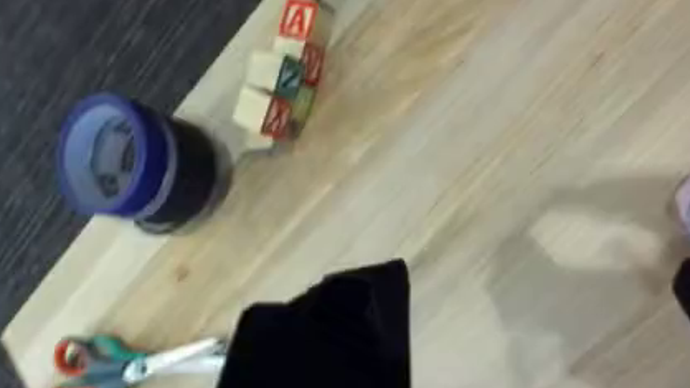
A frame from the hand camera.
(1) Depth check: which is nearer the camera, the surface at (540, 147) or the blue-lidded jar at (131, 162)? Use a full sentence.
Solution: Of the blue-lidded jar at (131, 162) and the surface at (540, 147), the one nearer the lens is the surface at (540, 147).
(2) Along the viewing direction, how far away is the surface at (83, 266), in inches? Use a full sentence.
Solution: The z-distance from the camera to the surface at (83, 266) is 25.9 in.
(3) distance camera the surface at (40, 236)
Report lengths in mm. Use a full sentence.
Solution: Along the camera's viewing axis, the surface at (40, 236) is 2107 mm out.
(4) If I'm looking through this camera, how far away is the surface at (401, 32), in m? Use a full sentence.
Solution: The estimated depth of the surface at (401, 32) from the camera is 0.494 m.
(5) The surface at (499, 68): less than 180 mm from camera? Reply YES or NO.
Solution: NO
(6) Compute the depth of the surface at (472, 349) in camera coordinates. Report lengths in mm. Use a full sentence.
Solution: Along the camera's viewing axis, the surface at (472, 349) is 440 mm out.
